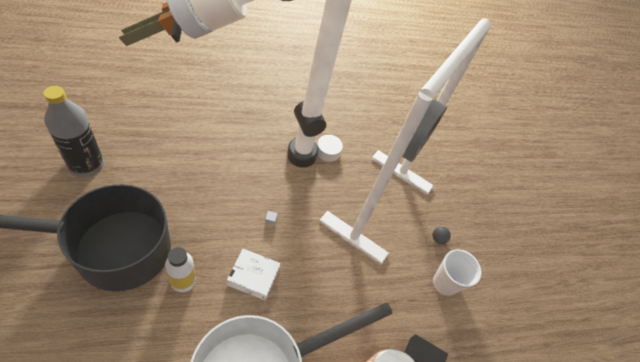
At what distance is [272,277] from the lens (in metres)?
0.818

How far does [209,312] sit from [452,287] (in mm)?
464

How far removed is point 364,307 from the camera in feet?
2.768

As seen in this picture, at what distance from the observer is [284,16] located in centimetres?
132.4

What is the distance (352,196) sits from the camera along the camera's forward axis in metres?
0.988

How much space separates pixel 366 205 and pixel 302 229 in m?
0.179

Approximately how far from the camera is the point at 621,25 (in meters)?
1.673

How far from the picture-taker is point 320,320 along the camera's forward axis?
0.815m

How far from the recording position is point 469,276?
0.864 m

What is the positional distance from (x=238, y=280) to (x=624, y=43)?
168.2 cm

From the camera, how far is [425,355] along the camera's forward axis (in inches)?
30.65

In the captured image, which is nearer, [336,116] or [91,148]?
[91,148]

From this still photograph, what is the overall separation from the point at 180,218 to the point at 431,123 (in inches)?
20.98

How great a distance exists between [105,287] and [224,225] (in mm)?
238

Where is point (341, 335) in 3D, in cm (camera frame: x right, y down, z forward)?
(3.5, 25.2, 70.1)

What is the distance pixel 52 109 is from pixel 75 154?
106 mm

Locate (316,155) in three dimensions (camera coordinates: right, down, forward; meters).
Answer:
(-0.006, -0.059, 1.005)

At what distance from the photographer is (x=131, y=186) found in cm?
80.2

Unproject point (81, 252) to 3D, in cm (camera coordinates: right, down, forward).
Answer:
(-43.6, 13.2, 81.0)
